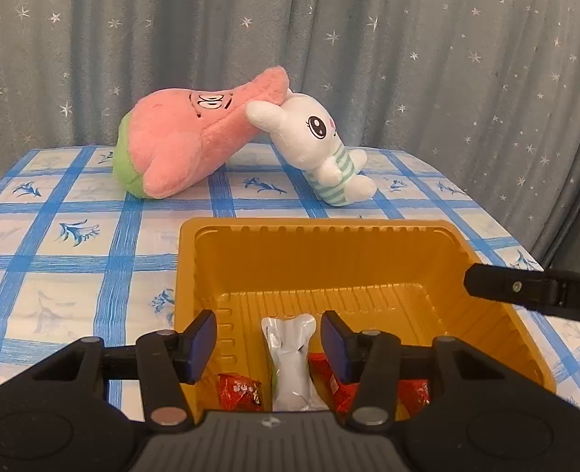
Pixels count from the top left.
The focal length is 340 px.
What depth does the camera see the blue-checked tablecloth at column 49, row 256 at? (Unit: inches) 12
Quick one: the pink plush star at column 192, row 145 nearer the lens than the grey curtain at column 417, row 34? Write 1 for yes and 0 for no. 1
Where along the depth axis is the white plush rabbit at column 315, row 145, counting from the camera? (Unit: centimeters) 39
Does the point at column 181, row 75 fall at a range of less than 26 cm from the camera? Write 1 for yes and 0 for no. 0
